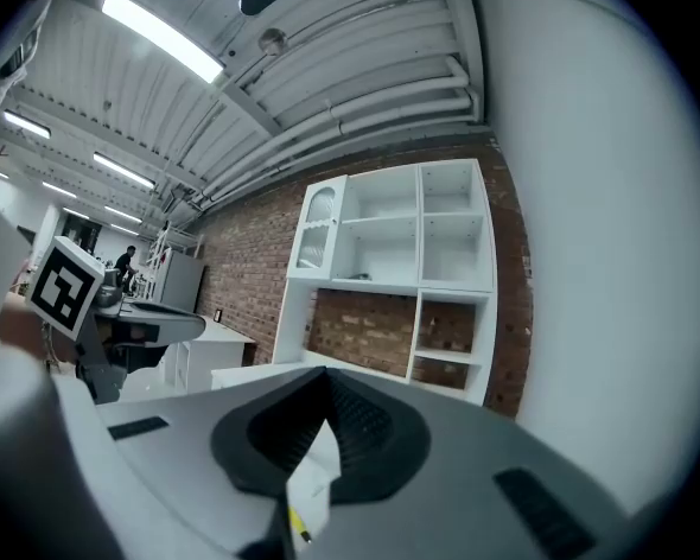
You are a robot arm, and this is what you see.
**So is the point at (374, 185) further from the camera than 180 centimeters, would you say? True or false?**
false

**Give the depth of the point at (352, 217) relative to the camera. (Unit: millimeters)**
about 1075 millimeters

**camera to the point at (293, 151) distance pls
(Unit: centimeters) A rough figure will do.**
about 143 centimeters

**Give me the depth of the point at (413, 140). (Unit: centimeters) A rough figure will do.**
about 126 centimeters

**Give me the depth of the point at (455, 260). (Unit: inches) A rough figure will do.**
about 35 inches

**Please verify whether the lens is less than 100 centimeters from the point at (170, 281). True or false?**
false

